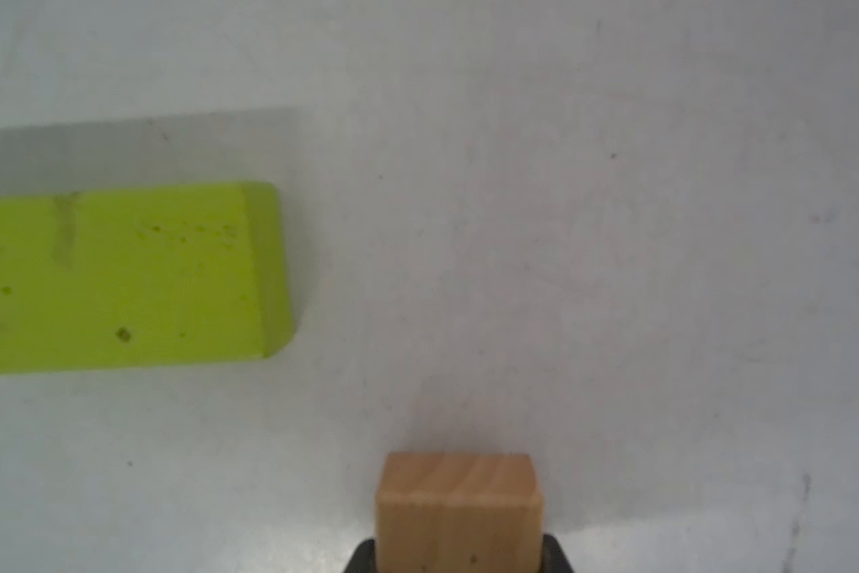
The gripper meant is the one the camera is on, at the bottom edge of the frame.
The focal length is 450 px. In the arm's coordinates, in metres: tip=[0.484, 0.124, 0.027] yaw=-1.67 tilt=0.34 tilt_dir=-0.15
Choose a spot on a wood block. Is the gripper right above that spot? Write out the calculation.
Wood block: at (459, 572)
Going straight down, the gripper lands at: (460, 562)
Offset right in the picture: about 0.000 m
Offset up in the picture: about 0.008 m, after correcting for the viewing angle (in raw pixels, the point is below the landing spot)
Picture right, in the arm's axes = (cos(yaw), sin(yaw)) = (cos(-1.67), sin(-1.67)) = (-0.099, -0.995)
Picture up, in the arm's axes = (-sin(yaw), cos(yaw)) = (0.995, -0.099)
Move = offset right * picture right + offset up * picture up = 0.000 * (-0.099, -0.995) + 0.008 * (0.995, -0.099) = (0.008, -0.001) m
New position = tip + move = (0.484, 0.124) + (0.008, -0.001) = (0.492, 0.123) m
Length of the move = sqrt(0.008^2 + (-0.001)^2) = 0.008 m
Lined up (within 0.02 m)? 0.008 < 0.02, so yes
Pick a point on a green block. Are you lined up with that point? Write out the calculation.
Green block: at (93, 277)
Going straight down, the gripper lands at: (460, 562)
Offset right in the picture: about -0.063 m
Offset up in the picture: about 0.056 m
Picture right, in the arm's axes = (cos(yaw), sin(yaw)) = (cos(-1.67), sin(-1.67)) = (-0.099, -0.995)
Picture up, in the arm's axes = (-sin(yaw), cos(yaw)) = (0.995, -0.099)
Move = offset right * picture right + offset up * picture up = -0.063 * (-0.099, -0.995) + 0.056 * (0.995, -0.099) = (0.062, 0.057) m
New position = tip + move = (0.484, 0.124) + (0.062, 0.057) = (0.546, 0.181) m
Length of the move = sqrt(0.062^2 + 0.057^2) = 0.084 m
Lined up (within 0.02 m)? 0.084 >= 0.02, so no
